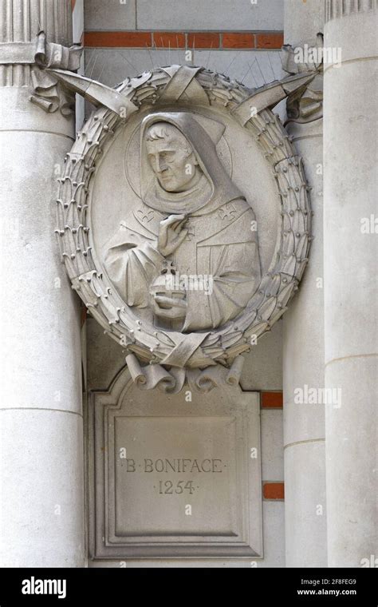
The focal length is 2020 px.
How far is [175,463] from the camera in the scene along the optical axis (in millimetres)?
11008

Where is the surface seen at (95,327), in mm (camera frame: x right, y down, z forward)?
(-523, 136, 11250)

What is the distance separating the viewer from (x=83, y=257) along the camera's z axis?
10.6 metres

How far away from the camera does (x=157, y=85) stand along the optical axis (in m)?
10.7

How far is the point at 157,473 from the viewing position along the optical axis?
11.0 meters

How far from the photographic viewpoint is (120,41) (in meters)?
11.4

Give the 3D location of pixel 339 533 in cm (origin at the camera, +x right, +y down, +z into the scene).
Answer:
(72, 110, 967)

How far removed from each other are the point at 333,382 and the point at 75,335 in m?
1.56

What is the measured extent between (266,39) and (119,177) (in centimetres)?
131

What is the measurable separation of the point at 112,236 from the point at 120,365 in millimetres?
819

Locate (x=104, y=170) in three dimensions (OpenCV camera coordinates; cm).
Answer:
(-45, -71, 1079)

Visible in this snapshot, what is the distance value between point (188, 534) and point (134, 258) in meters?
1.56

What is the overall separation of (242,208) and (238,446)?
1332 millimetres

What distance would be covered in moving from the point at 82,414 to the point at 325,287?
168cm

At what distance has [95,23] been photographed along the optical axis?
11.4 meters

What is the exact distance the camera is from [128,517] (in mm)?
10992

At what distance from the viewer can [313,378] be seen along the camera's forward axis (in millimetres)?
10625

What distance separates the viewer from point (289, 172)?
10.7 m
